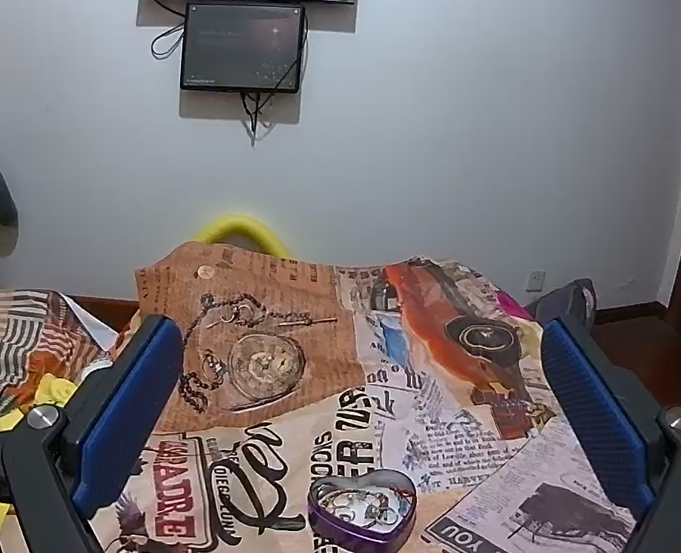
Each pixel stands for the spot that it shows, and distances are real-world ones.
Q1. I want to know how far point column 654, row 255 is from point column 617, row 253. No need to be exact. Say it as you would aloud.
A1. twenty-nine centimetres

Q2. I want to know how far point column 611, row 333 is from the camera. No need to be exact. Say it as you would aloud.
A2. one hundred ninety-five centimetres

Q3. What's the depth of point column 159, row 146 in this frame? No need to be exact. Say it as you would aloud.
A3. one hundred forty-eight centimetres

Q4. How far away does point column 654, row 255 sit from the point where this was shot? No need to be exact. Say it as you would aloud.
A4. one hundred ninety-eight centimetres

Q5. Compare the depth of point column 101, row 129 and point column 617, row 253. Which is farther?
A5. point column 617, row 253

